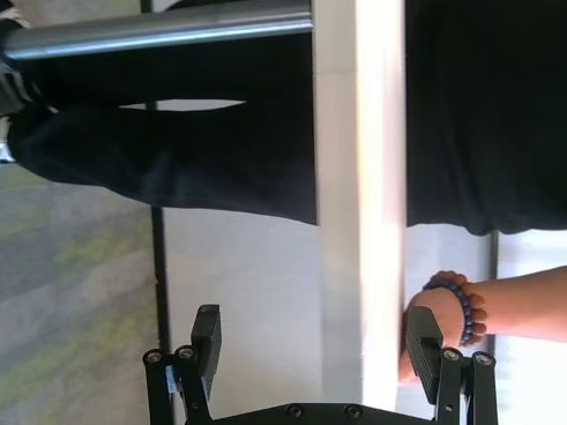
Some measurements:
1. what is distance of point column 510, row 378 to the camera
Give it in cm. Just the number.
117.8
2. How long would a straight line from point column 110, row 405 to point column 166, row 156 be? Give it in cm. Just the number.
88.2
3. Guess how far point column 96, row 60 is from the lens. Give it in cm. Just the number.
78.9
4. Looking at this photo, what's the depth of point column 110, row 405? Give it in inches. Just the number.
49.7
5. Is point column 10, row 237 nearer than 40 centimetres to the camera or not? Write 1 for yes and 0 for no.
0
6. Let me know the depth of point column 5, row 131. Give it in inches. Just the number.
31.2
